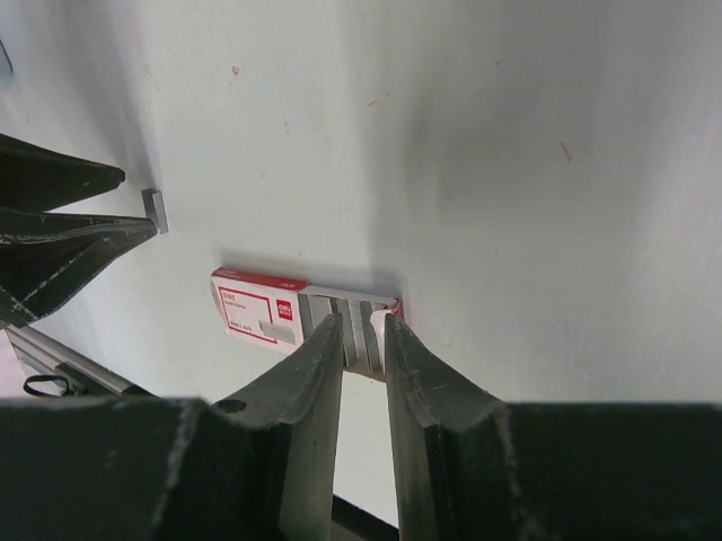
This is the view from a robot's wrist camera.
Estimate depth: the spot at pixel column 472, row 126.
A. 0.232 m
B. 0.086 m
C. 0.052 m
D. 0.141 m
D. 0.141 m

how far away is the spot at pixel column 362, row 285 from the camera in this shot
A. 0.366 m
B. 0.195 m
B. 0.195 m

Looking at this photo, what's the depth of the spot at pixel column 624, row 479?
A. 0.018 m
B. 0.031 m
B. 0.031 m

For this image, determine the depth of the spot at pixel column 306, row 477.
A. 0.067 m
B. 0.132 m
A. 0.067 m

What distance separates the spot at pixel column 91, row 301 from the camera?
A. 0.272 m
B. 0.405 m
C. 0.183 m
B. 0.405 m

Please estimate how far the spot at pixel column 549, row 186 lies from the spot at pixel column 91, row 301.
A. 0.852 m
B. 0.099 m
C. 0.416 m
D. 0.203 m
C. 0.416 m

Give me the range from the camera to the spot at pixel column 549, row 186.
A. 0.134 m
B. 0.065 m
A. 0.134 m

